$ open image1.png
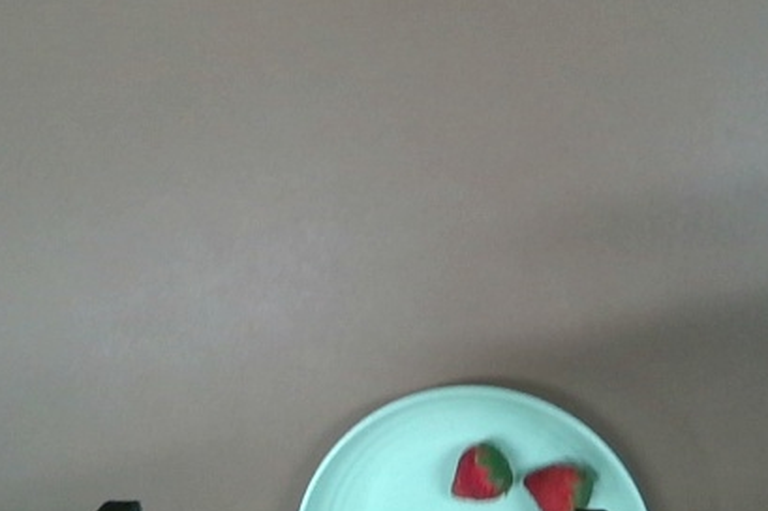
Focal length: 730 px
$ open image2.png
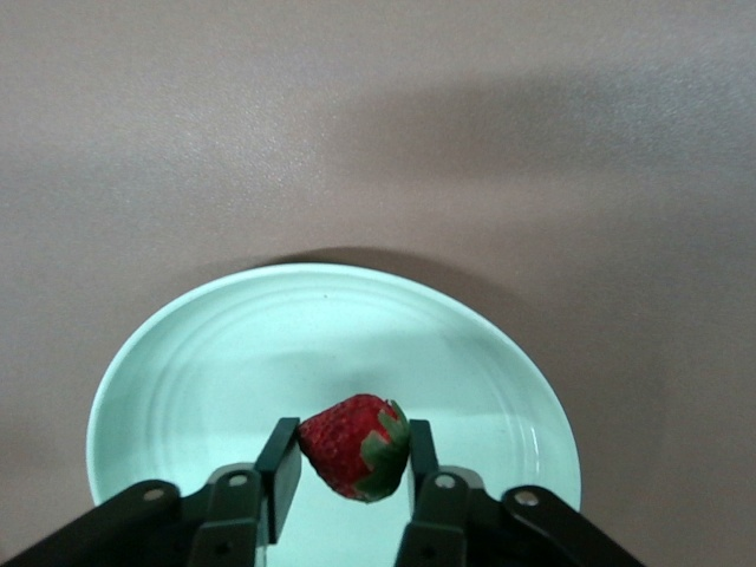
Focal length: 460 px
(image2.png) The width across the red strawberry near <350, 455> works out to 31 mm.
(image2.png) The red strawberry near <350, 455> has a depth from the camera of 132 mm.
